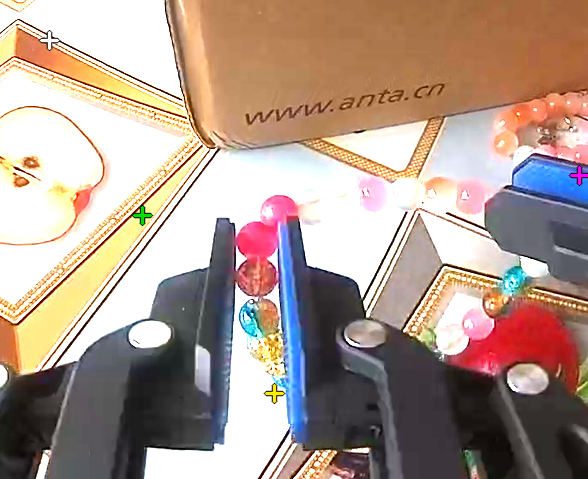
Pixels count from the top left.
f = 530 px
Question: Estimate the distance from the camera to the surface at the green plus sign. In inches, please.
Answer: 7.4 inches.

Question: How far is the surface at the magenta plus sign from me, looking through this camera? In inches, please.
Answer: 4.7 inches.

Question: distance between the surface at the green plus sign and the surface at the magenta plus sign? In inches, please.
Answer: 5.7 inches.

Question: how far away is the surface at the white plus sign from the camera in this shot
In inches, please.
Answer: 8.6 inches.

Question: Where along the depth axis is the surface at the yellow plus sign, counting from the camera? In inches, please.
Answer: 6.5 inches.

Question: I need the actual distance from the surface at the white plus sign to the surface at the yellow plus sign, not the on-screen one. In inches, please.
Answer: 7.4 inches.

